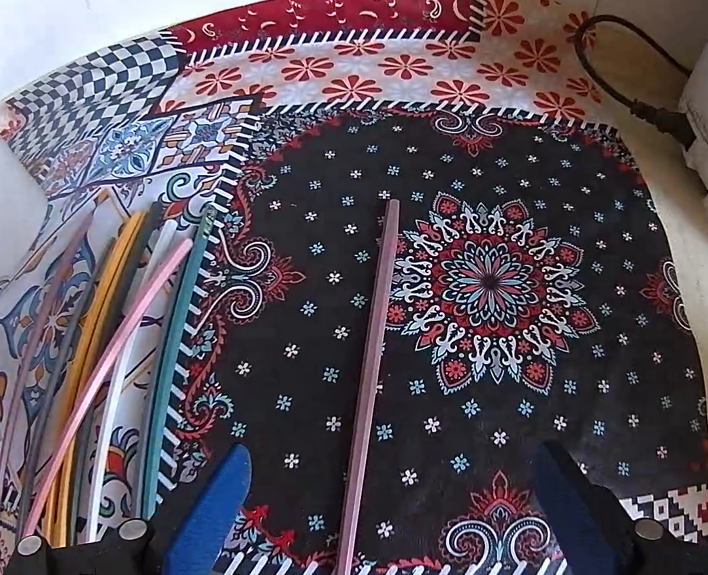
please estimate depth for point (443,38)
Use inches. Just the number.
10.9
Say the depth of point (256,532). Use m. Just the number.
0.132
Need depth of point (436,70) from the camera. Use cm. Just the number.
26.3
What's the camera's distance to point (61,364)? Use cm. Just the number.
17.3
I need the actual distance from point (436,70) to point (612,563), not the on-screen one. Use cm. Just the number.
30.0
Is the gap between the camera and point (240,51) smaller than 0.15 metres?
No.
